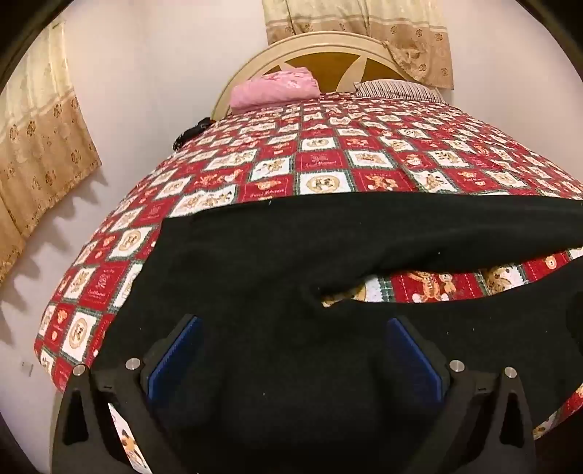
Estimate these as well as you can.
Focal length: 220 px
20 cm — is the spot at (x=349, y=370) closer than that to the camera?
Yes.

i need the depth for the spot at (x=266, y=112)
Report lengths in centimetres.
It's 103.3 cm away.

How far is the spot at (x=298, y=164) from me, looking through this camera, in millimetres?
395 mm, roughly.

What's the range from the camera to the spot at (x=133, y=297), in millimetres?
Close to 216 mm.

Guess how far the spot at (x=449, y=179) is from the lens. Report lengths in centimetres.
The camera is 29.3 cm from the spot at (x=449, y=179).

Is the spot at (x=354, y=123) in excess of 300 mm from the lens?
Yes.

